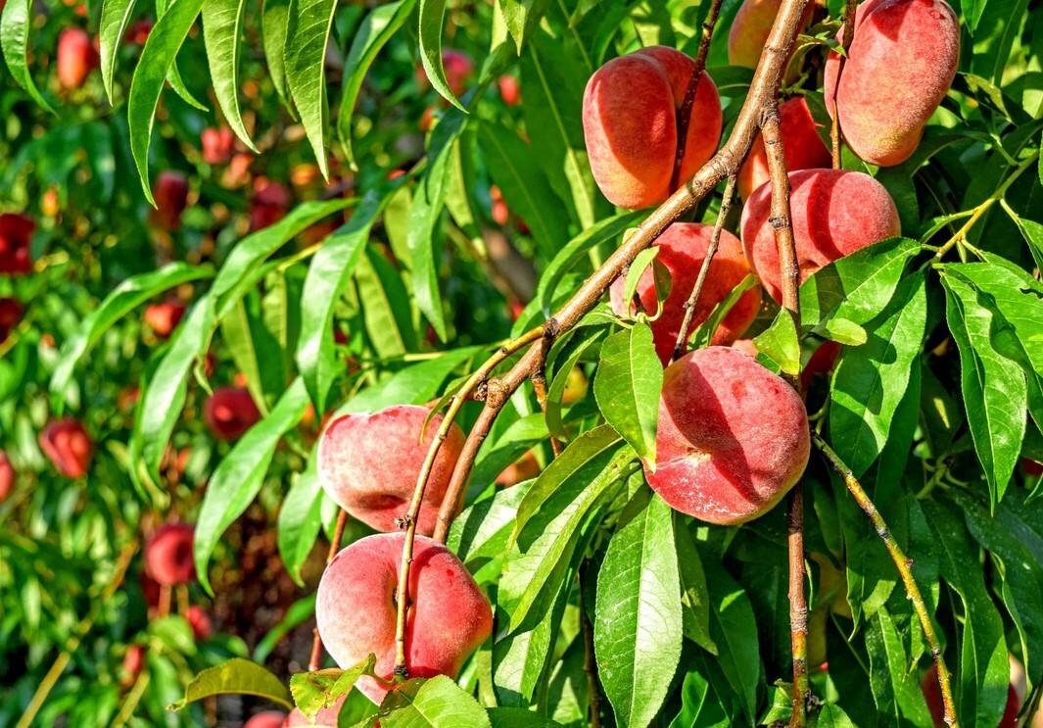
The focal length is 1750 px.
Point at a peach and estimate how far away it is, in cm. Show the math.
Position in the image: (373, 608)
Edge pixels: (317, 596), (491, 623)
Apparent span = sqrt((491 - 317)**2 + (623 - 596)**2) = 176 px
Real span ~ 7.1 cm
Depth = focal length * real span / apparent span = 1750 * 7.1 / 176 = 70.6 cm
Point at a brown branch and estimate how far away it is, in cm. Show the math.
Position in the image: (429, 464)
Edge pixels: (395, 670), (539, 326)
Apparent span = sqrt((539 - 395)**2 + (670 - 326)**2) = 373 px
Real span ~ 14.7 cm
Depth = focal length * real span / apparent span = 1750 * 14.7 / 373 = 69.0 cm
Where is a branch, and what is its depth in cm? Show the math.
Position in the image: (901, 571)
Edge pixels: (814, 432), (956, 724)
Apparent span = sqrt((956 - 814)**2 + (724 - 432)**2) = 325 px
Real span ~ 12.4 cm
Depth = focal length * real span / apparent span = 1750 * 12.4 / 325 = 66.8 cm
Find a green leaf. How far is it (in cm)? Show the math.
Position in the image: (988, 386)
Edge pixels: (959, 277), (1002, 495)
Apparent span = sqrt((1002 - 959)**2 + (495 - 277)**2) = 222 px
Real span ~ 8.7 cm
Depth = focal length * real span / apparent span = 1750 * 8.7 / 222 = 68.6 cm
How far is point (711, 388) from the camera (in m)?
0.66
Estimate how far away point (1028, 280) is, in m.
0.69
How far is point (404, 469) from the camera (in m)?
0.77
